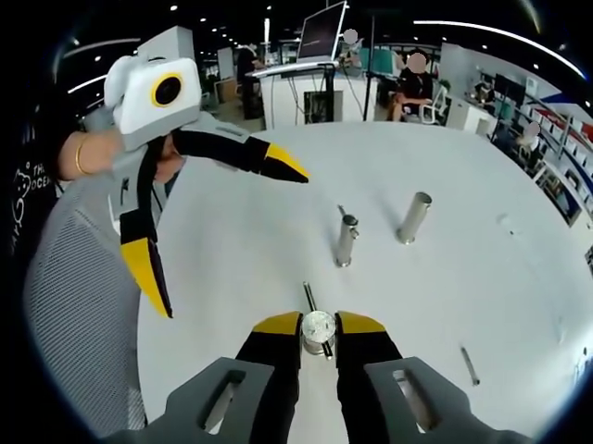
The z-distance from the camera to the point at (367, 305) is 167 mm.
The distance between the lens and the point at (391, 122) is 520 mm.
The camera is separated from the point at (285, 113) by 1684 mm.
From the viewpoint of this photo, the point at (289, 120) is 1744 mm away.
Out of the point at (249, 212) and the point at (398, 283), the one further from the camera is the point at (249, 212).
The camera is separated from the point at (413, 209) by 182 mm.
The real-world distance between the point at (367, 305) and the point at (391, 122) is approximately 573 mm.
